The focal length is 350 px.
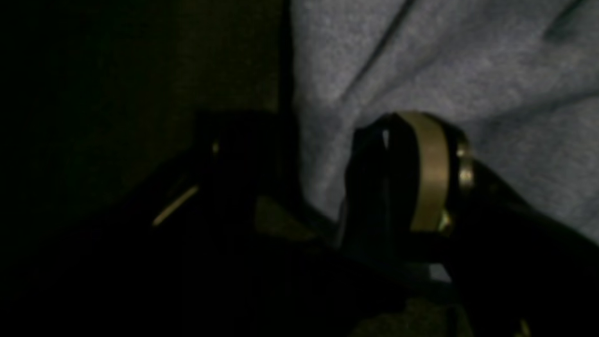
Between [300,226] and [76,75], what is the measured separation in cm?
14.6

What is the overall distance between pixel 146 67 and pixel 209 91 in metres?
0.037

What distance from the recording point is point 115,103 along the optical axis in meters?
0.191

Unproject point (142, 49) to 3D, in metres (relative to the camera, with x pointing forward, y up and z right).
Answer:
(0.192, 0.063, -0.082)

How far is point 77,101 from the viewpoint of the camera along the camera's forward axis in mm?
195

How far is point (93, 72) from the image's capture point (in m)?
0.195

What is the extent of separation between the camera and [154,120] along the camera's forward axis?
0.186m

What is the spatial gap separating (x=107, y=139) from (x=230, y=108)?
6.7cm

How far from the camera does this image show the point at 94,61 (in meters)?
0.196

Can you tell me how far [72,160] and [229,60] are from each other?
0.097m

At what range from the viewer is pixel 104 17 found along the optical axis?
19.8 cm

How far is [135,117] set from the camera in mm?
189

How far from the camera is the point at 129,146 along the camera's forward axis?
0.188 meters

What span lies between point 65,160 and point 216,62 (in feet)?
0.308

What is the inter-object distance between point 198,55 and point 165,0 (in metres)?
0.037

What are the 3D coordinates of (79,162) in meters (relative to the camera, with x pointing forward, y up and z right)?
(0.192, 0.003, -0.113)

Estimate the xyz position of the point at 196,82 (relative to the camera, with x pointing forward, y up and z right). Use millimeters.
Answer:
(185, 44, -53)

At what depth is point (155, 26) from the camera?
192mm
